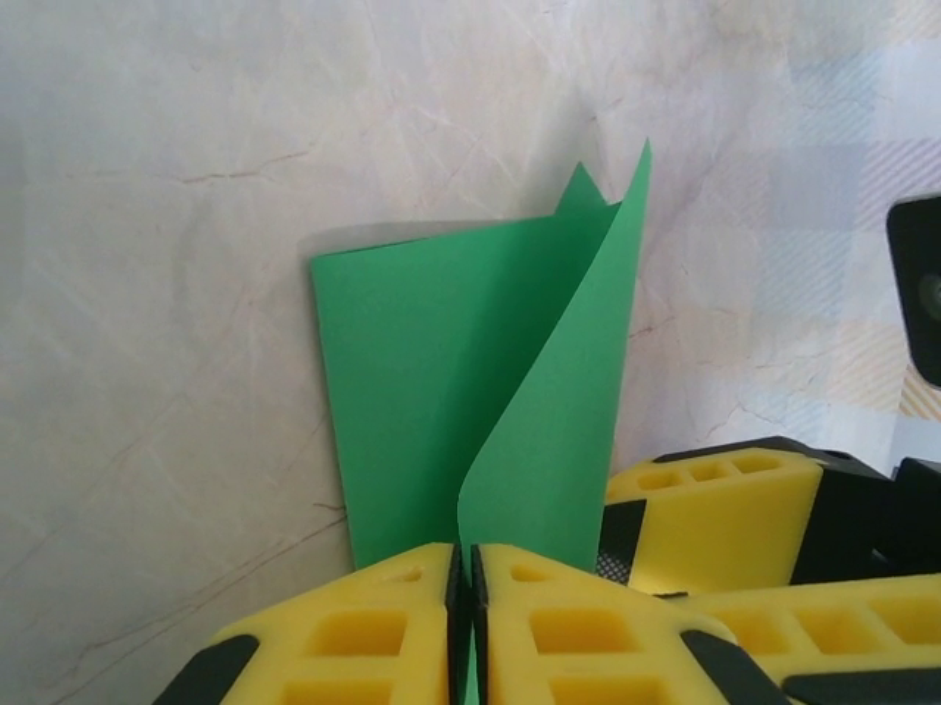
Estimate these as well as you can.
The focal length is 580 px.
Report the horizontal and vertical correction that brings the gripper in line with the paper near (475,344). Roughly is fine. Right: 0 centimeters, then up: 3 centimeters.
The paper near (475,344): still ahead of the fingertips after they advance 1 centimeter in the direction they face? Yes.
